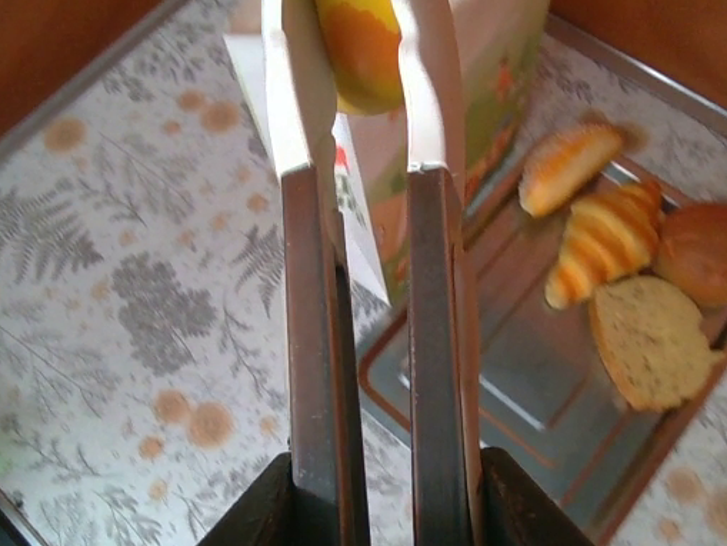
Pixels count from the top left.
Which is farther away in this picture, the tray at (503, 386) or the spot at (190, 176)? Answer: the spot at (190, 176)
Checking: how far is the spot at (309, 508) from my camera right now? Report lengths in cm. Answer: about 7.8 centimetres
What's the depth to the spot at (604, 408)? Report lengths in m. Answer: about 0.469 metres
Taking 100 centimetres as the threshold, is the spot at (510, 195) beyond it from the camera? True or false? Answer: false
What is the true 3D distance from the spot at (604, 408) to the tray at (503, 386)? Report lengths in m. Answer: about 0.088 metres
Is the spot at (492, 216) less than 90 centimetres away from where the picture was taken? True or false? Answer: true
